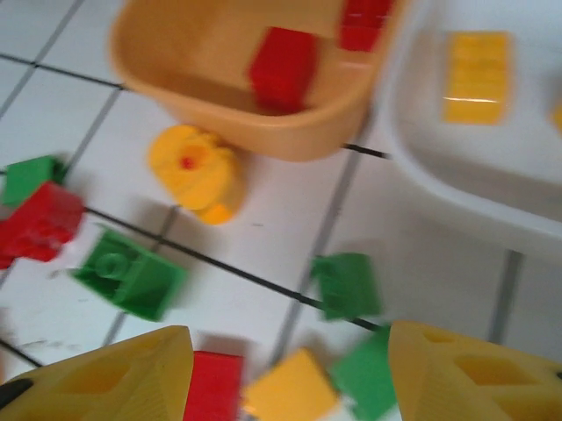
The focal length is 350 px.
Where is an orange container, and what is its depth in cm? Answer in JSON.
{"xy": [184, 53], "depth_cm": 25.6}
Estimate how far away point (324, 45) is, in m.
0.248
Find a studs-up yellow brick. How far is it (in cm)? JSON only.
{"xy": [477, 96], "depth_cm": 19.5}
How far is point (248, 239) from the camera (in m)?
0.215
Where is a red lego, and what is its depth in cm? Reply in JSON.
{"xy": [284, 66], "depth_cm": 20.9}
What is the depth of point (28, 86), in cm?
30.1
